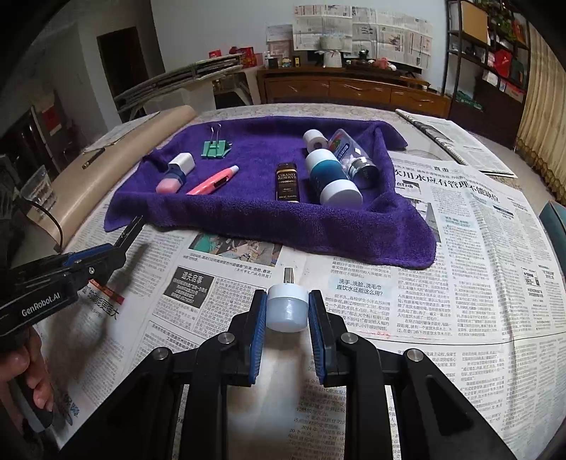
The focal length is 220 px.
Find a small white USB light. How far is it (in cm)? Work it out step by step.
Pixel: (287, 308)
Endpoints: (266, 299), (308, 300)
Size in the image = √((308 − 266)² + (300 − 299)²) = 42 px
True size ≈ 2.2 cm
Depth = focal length × true size / size in the image = 220 × 2.2 / 42 = 11.5 cm
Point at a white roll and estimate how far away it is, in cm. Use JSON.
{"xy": [315, 140], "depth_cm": 25.3}
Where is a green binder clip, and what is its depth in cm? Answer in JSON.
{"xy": [214, 147], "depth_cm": 29.4}
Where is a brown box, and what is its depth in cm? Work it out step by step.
Pixel: (287, 182)
Endpoints: (275, 182), (298, 182)
Size in the image = 298 − 275 = 23 px
True size ≈ 2.4 cm
Depth = focal length × true size / size in the image = 220 × 2.4 / 23 = 23.0 cm
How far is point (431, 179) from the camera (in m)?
0.233
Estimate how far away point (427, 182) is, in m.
0.231
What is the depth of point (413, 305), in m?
0.139
